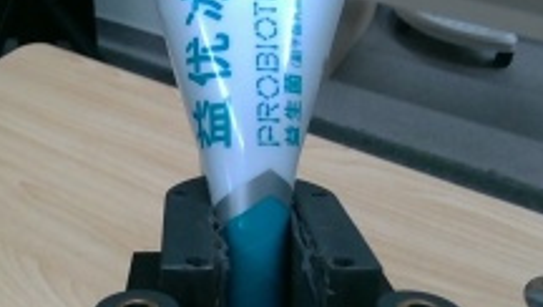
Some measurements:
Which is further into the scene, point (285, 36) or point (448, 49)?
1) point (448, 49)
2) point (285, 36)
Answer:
1) point (448, 49)
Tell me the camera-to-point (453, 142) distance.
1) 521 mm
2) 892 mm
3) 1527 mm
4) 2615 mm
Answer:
3) 1527 mm
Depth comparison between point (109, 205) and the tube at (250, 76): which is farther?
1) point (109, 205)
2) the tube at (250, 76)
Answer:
1) point (109, 205)
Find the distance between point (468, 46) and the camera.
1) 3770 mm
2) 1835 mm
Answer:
2) 1835 mm
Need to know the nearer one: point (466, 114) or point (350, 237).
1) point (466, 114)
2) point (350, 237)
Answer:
2) point (350, 237)
